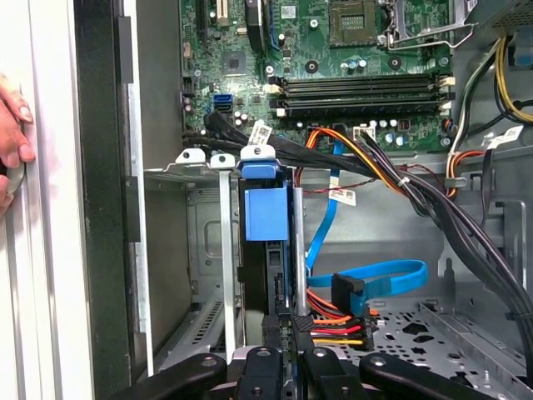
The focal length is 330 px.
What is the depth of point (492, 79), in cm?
30.0
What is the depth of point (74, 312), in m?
0.341
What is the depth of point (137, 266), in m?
0.161
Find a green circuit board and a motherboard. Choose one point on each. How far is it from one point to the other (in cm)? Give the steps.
Green circuit board: pixel (317, 42), depth ≈ 30.2 cm
Motherboard: pixel (293, 66), depth ≈ 30.4 cm
Offset across the image ≈ 3.1 cm
Depth offset = 30.4 − 30.2 = 0.2 cm
Total distance = √(offset across the image² + depth offset²) = √(3.1² + 0.2²) = 3.1 cm
